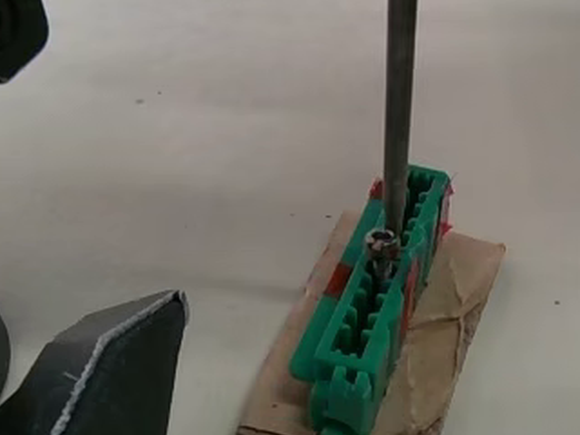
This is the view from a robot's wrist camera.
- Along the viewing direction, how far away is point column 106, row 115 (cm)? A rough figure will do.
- 16 cm
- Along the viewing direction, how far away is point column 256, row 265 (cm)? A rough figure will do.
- 12 cm
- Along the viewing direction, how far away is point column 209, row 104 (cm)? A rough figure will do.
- 16 cm
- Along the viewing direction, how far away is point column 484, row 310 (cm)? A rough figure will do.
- 11 cm
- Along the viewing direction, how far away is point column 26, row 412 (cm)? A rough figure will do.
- 7 cm
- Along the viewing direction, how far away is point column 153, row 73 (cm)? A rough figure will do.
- 17 cm
